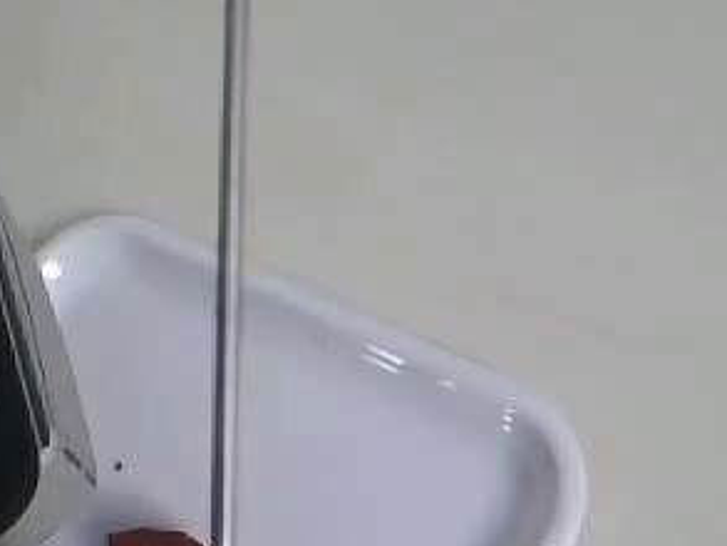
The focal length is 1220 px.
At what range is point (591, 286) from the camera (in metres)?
0.33

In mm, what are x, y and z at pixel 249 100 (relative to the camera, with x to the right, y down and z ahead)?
(-37, -56, 398)

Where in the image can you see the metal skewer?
(224, 172)

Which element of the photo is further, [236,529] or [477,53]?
[477,53]

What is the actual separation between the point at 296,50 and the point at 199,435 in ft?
0.45

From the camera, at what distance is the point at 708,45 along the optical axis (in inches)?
13.97

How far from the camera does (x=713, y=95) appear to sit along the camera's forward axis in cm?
34.5

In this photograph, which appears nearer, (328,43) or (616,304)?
(616,304)

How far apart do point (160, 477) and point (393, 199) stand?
0.344ft

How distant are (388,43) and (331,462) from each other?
144 mm

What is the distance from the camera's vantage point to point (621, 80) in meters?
0.36

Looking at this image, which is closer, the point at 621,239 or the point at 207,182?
the point at 621,239

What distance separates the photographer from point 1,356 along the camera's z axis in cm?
18.2

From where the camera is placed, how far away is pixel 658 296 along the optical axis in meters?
0.32

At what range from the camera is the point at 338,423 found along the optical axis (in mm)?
323

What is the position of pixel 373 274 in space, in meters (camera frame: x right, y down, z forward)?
(0.003, 0.000, 0.349)

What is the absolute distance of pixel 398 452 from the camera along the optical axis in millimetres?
314

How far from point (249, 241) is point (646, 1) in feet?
0.43
